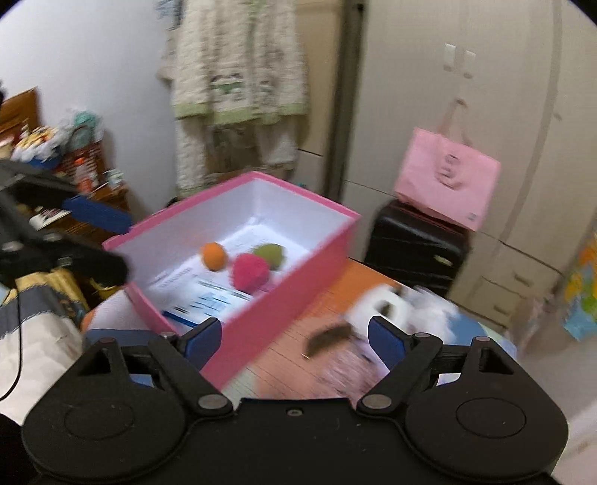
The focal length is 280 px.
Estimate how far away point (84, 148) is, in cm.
93.8
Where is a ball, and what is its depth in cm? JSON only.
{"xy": [213, 256], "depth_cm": 41.8}
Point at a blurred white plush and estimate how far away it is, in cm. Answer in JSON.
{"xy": [388, 302], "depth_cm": 31.7}
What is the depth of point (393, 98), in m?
0.837
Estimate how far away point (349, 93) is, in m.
0.923
